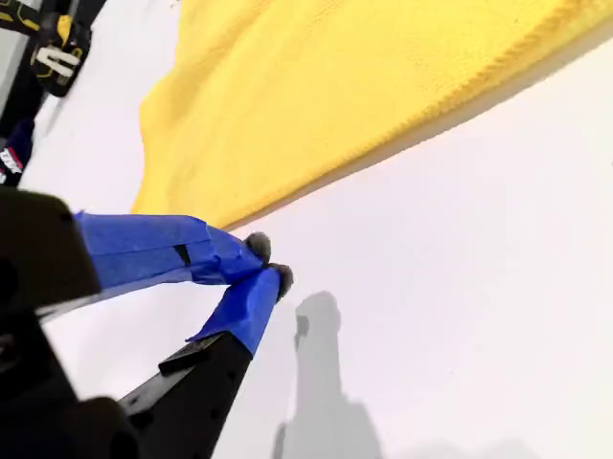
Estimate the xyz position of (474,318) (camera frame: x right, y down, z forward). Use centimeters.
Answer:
(4.3, 2.4, 11.4)

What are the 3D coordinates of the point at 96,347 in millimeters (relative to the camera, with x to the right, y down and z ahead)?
(-140, 78, 284)

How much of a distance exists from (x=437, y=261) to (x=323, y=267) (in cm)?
4.8

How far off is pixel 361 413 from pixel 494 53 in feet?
0.378

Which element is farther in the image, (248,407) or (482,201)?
(248,407)

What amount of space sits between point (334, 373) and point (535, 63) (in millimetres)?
112

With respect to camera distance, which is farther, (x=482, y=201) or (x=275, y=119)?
(x=275, y=119)

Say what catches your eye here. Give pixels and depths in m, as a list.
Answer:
- towel (336, 95): 0.180 m

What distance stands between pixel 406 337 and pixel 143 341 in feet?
0.558

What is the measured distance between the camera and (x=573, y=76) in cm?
11.4

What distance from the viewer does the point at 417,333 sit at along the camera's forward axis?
12.5cm

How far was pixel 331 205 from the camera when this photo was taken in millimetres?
165

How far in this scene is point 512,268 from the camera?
111 mm

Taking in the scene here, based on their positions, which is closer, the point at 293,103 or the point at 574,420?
the point at 574,420

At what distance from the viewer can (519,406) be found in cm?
10.3

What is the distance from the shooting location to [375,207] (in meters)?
0.149

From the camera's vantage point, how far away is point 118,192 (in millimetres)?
368

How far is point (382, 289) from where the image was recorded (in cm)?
13.8
